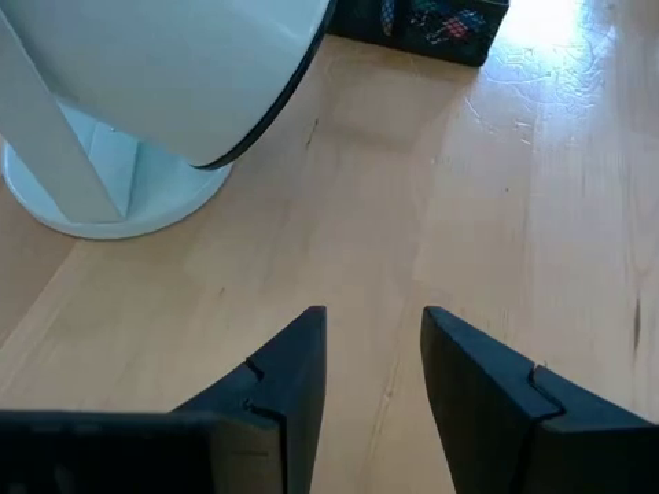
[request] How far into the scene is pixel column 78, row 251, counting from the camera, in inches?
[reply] 7.3 in.
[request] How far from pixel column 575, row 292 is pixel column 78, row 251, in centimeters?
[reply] 21.5 cm.
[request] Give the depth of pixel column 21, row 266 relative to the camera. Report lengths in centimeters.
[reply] 17.9 cm.
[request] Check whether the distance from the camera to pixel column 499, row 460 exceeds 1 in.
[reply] Yes.
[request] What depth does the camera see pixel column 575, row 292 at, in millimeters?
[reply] 195 mm.
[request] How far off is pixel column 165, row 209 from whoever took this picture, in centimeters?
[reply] 19.1 cm.
